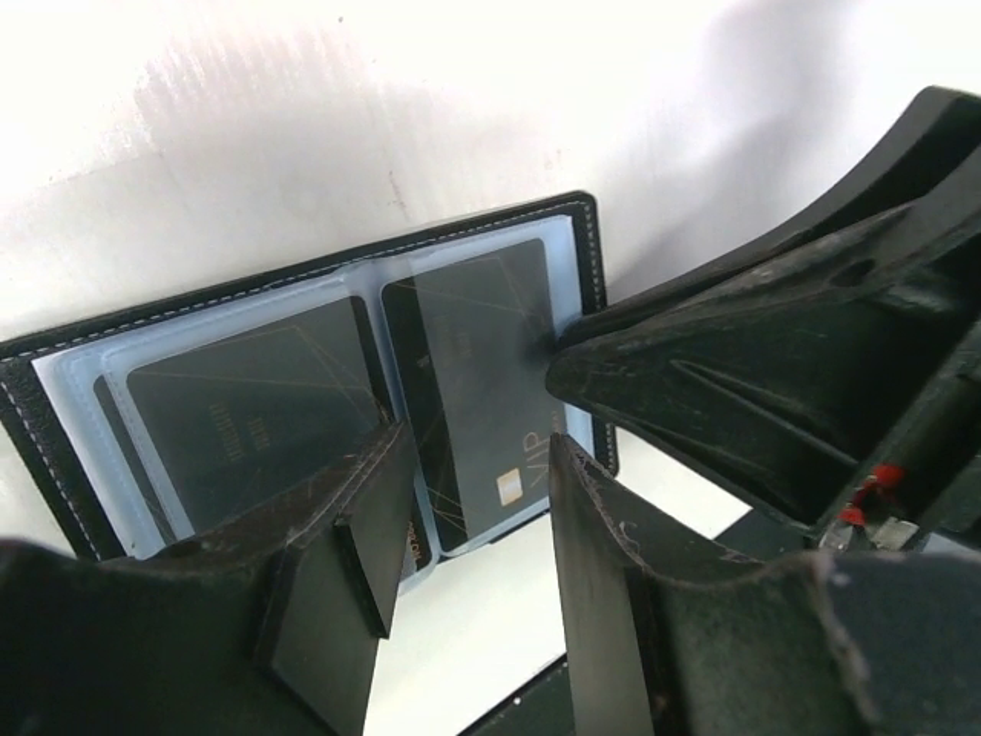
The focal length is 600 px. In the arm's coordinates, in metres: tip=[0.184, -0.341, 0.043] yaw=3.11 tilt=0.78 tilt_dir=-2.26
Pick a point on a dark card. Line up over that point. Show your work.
Dark card: pixel (471, 330)
Where the gripper would land: (444, 414)
Error right in the picture ≈ 0.008 m
Error up in the picture ≈ 0.022 m
Picture right, in the arm's axes = (cos(yaw), sin(yaw)) = (cos(3.11), sin(3.11)) = (-1.000, 0.032)
Picture up, in the arm's axes = (-sin(yaw), cos(yaw)) = (-0.032, -1.000)
Move = error right × picture right + error up × picture up = 0.008 × (-1.000, 0.032) + 0.022 × (-0.032, -1.000) = (-0.009, -0.022) m
New position = tip + move = (0.184, -0.341) + (-0.009, -0.022) = (0.175, -0.363) m
Distance to move = √((-0.009)² + (-0.022)²) = 0.024 m
Lined up before the move (within 0.02 m)? 0.024 ≥ 0.02, so no
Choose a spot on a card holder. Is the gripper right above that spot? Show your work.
Card holder: pixel (172, 384)
Where the gripper would land: (444, 414)
Error right in the picture ≈ -0.065 m
Error up in the picture ≈ 0.020 m
Picture right, in the arm's axes = (cos(yaw), sin(yaw)) = (cos(3.11), sin(3.11)) = (-1.000, 0.032)
Picture up, in the arm's axes = (-sin(yaw), cos(yaw)) = (-0.032, -1.000)
Move = error right × picture right + error up × picture up = -0.065 × (-1.000, 0.032) + 0.020 × (-0.032, -1.000) = (0.064, -0.022) m
New position = tip + move = (0.184, -0.341) + (0.064, -0.022) = (0.248, -0.363) m
Distance to move = √(0.064² + (-0.022)²) = 0.068 m
Lined up (within 0.02 m)? 0.068 ≥ 0.02, so no
